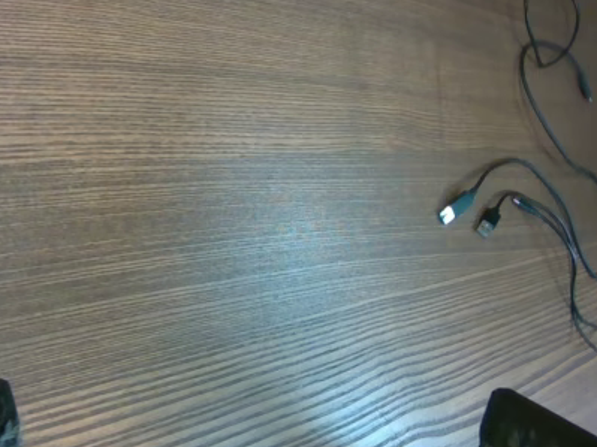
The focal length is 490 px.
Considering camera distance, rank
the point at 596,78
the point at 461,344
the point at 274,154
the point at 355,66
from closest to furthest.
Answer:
the point at 274,154
the point at 355,66
the point at 461,344
the point at 596,78

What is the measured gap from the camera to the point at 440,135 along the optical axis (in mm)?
459

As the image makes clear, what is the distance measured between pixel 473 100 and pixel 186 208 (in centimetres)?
32.6

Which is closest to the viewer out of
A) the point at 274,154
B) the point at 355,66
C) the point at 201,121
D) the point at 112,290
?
the point at 112,290

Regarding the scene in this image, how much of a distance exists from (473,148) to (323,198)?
7.80 inches

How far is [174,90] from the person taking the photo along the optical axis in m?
0.301

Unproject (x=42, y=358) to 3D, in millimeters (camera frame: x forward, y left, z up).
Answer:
(245, 136, -72)

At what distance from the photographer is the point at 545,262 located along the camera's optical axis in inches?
21.90

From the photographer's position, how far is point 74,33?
0.266 metres

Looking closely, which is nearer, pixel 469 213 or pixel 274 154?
pixel 274 154

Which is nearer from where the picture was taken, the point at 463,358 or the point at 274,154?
the point at 274,154

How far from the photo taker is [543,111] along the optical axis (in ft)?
1.876

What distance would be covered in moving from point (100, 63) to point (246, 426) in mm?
246

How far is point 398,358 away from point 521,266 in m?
0.203

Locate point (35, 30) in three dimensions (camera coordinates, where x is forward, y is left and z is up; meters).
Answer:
(0.253, 0.143, 0.105)

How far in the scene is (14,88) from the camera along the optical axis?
245 mm

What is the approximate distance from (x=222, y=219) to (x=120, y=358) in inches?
4.19

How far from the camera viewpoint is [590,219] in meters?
0.626

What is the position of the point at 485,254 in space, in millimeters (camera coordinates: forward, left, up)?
(490, -181, -31)

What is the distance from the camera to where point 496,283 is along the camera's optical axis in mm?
498

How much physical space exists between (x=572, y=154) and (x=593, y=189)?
64 mm

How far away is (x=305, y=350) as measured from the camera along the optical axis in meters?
0.351

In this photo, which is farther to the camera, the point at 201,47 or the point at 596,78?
the point at 596,78
